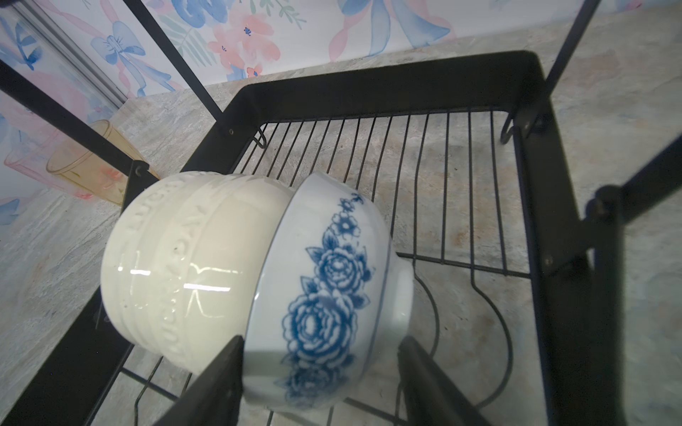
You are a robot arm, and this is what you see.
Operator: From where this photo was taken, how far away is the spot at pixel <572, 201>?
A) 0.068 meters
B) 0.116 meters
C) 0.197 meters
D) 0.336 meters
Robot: B) 0.116 meters
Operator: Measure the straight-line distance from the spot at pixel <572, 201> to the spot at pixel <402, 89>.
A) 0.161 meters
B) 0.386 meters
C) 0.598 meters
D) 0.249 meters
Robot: A) 0.161 meters
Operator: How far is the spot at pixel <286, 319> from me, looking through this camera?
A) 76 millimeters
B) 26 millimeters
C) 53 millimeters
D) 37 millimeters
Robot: A) 76 millimeters
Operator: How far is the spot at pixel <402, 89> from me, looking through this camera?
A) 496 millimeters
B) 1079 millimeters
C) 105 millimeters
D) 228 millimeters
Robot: D) 228 millimeters
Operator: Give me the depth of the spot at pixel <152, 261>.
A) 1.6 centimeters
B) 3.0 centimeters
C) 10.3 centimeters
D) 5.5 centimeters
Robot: C) 10.3 centimeters
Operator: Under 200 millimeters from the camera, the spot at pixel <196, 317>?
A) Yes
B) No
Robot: A) Yes
